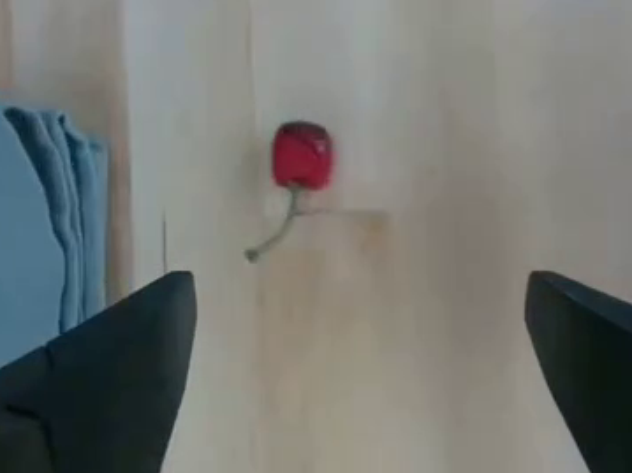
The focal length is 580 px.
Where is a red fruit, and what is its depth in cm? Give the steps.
Location: (300, 148)
Edges: (303, 122), (303, 189)
Apparent size = 189 - 122 = 67 px
Actual size ≈ 2.1 cm
Depth = focal length × actual size / apparent size = 580 × 2.1 / 67 = 18.2 cm
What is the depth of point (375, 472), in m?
0.188
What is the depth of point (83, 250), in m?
0.189
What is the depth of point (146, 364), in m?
0.081
